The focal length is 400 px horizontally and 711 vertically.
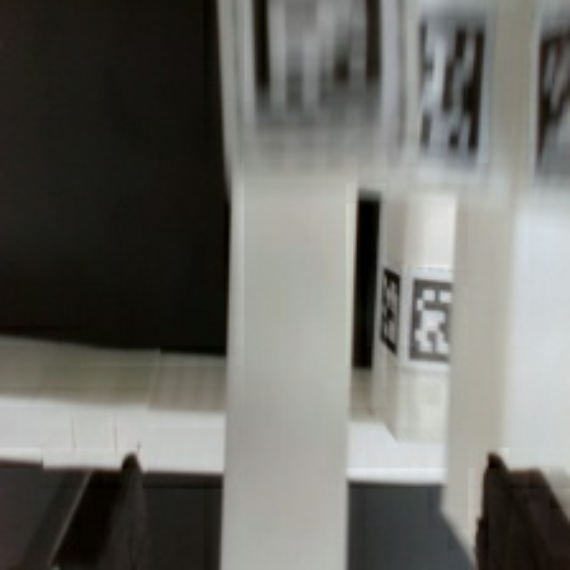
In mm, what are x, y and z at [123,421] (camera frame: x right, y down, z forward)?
(-80, 38, 195)

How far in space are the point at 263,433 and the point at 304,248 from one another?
36 mm

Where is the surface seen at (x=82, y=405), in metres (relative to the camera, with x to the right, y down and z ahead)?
(-0.098, 0.034, 0.192)

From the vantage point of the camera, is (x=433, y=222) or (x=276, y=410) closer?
(x=276, y=410)

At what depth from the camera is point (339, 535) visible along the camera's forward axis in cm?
13.4

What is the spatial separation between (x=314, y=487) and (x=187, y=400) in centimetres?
9.3

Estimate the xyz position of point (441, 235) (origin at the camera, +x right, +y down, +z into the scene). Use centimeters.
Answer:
(6.6, -1.1, 17.6)

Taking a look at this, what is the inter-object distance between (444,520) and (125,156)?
0.745 ft

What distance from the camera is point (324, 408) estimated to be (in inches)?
4.88

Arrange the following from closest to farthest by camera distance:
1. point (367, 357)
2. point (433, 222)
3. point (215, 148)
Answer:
point (433, 222) < point (215, 148) < point (367, 357)

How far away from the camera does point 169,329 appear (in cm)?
21.7

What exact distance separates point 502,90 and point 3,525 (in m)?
0.28

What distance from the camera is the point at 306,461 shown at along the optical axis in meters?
0.13

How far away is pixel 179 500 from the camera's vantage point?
0.799ft

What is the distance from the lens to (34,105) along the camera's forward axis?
186mm

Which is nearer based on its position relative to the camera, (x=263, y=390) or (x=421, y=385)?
(x=263, y=390)

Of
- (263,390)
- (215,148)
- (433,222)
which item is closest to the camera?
(263,390)

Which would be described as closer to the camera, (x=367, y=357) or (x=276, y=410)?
(x=276, y=410)

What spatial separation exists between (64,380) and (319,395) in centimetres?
14.3

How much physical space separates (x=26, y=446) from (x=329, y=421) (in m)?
0.16

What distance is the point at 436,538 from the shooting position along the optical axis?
0.27 meters

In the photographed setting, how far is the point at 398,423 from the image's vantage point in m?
0.20

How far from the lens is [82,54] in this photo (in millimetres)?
182
